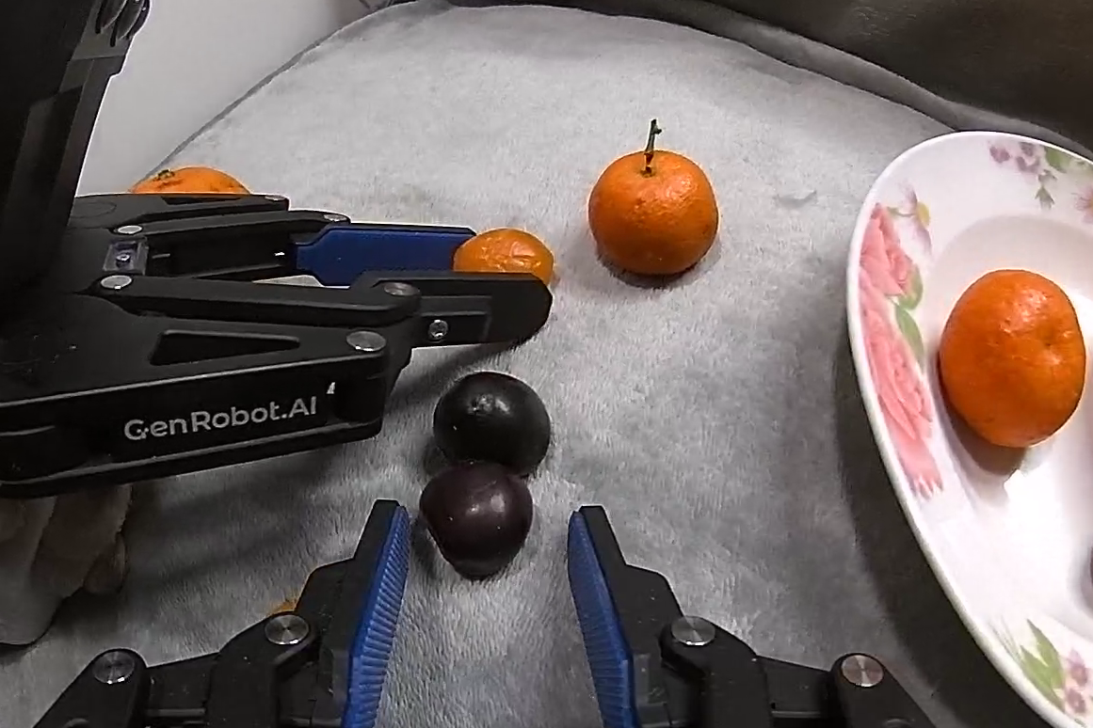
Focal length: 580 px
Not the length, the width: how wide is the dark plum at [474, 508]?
2.2 cm
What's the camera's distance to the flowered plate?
11.7 cm
